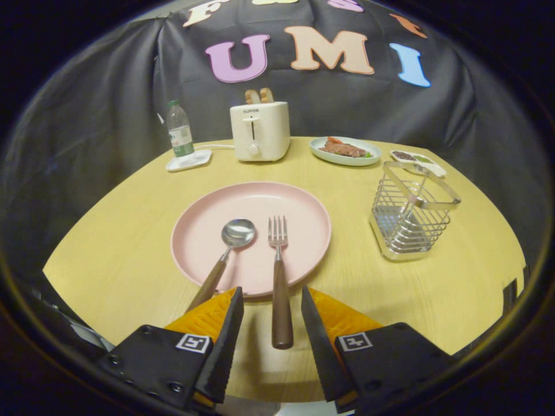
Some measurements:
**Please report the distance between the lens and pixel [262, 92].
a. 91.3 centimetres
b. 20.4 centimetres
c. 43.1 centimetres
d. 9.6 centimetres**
c.

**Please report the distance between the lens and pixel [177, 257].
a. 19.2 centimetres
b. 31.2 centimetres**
a.

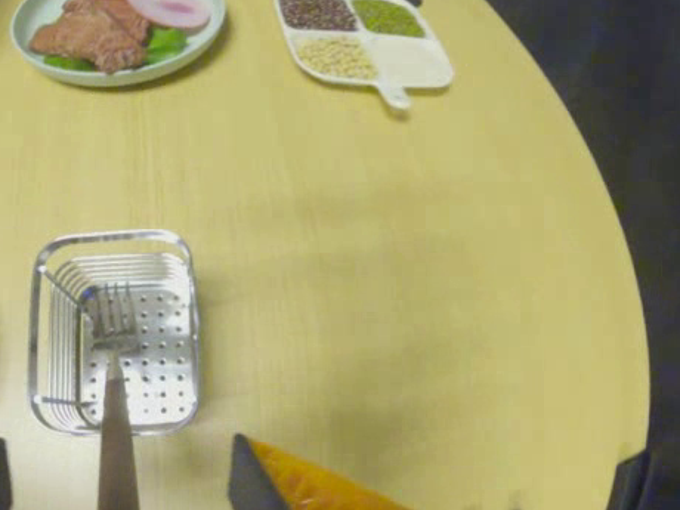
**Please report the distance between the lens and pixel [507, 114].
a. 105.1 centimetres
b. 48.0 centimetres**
b.

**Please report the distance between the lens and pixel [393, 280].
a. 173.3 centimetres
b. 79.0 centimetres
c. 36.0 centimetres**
c.

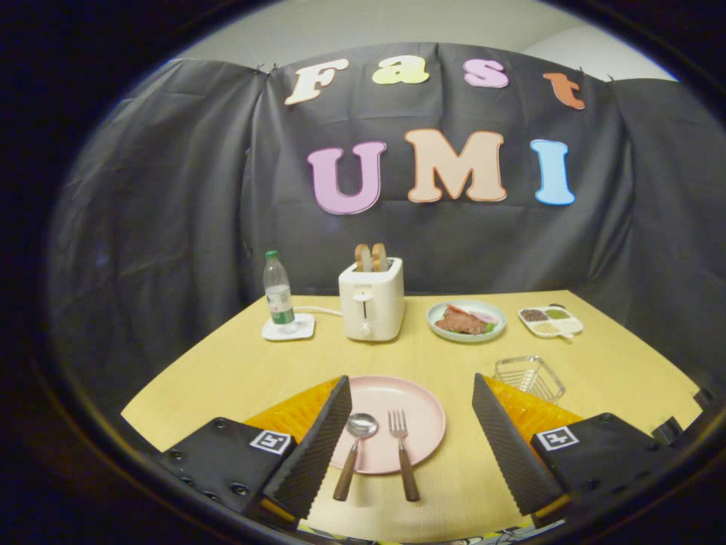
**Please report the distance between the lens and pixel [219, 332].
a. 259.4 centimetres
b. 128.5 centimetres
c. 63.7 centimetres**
c.

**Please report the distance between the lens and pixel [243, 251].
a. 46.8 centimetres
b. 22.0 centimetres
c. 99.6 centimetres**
c.

